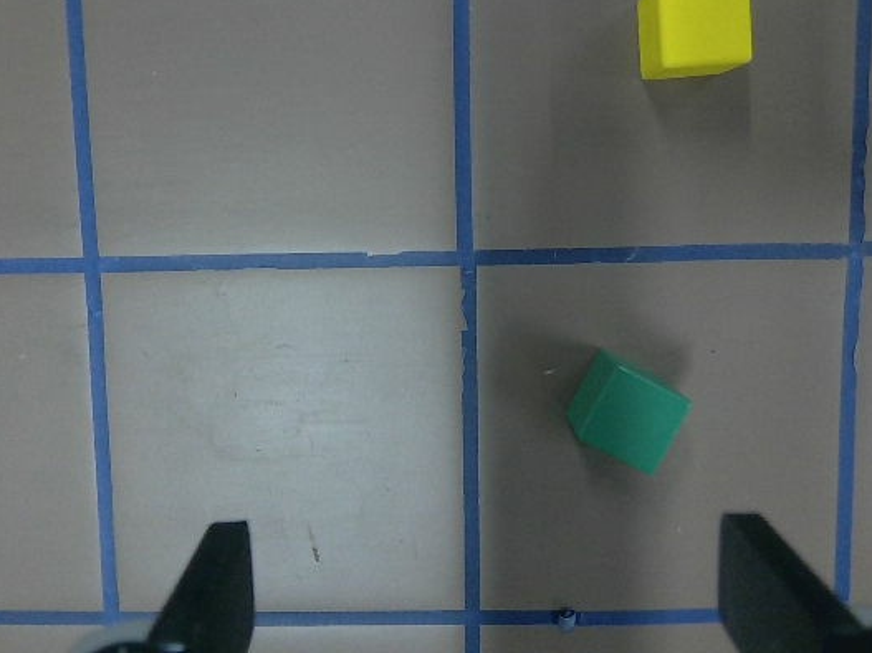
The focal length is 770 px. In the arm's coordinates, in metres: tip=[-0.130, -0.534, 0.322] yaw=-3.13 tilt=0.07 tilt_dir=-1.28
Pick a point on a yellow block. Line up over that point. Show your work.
Yellow block: pixel (697, 32)
Where the gripper would land: (454, 326)
Gap right in the picture ≈ 0.133 m
Gap up in the picture ≈ 0.166 m
Picture right, in the arm's axes = (cos(yaw), sin(yaw)) = (cos(-3.13), sin(-3.13)) = (-1.000, -0.012)
Picture up, in the arm's axes = (-sin(yaw), cos(yaw)) = (0.012, -1.000)
Move = gap right × picture right + gap up × picture up = 0.133 × (-1.000, -0.012) + 0.166 × (0.012, -1.000) = (-0.131, -0.168) m
Goal = tip + move = (-0.130, -0.534) + (-0.131, -0.168) = (-0.261, -0.702) m
Distance to move = √((-0.131)² + (-0.168)²) = 0.213 m
Lined up to begin with (within 0.02 m)? 0.213 ≥ 0.02, so no
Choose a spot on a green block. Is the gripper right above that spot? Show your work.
Green block: pixel (626, 414)
Where the gripper would land: (454, 326)
Gap right in the picture ≈ 0.095 m
Gap up in the picture ≈ -0.044 m
Picture right, in the arm's axes = (cos(yaw), sin(yaw)) = (cos(-3.13), sin(-3.13)) = (-1.000, -0.012)
Picture up, in the arm's axes = (-sin(yaw), cos(yaw)) = (0.012, -1.000)
Move = gap right × picture right + gap up × picture up = 0.095 × (-1.000, -0.012) + (-0.044) × (0.012, -1.000) = (-0.096, 0.043) m
Goal = tip + move = (-0.130, -0.534) + (-0.096, 0.043) = (-0.226, -0.491) m
Distance to move = √((-0.096)² + 0.043²) = 0.105 m
Lined up (within 0.02 m)? 0.105 ≥ 0.02, so no
